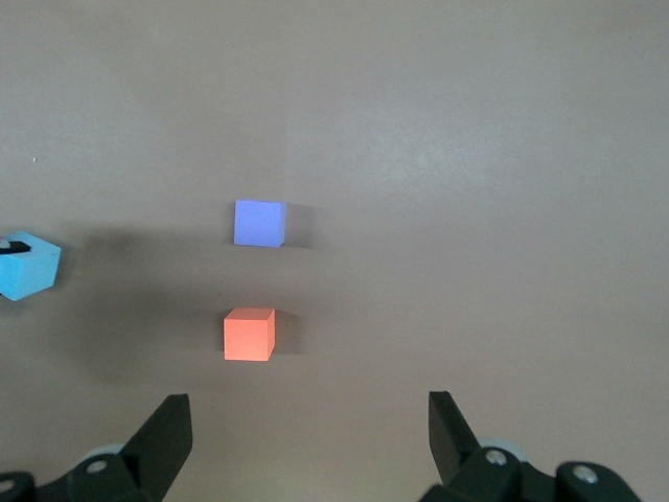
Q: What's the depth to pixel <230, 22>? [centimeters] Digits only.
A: 55.9
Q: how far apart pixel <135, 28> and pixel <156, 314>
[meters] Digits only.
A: 0.416
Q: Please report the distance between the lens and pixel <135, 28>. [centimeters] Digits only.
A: 56.2
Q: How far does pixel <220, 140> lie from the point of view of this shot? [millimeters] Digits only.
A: 584
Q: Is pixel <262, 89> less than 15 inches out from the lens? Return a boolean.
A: false
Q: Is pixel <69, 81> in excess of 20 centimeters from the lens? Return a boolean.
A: true
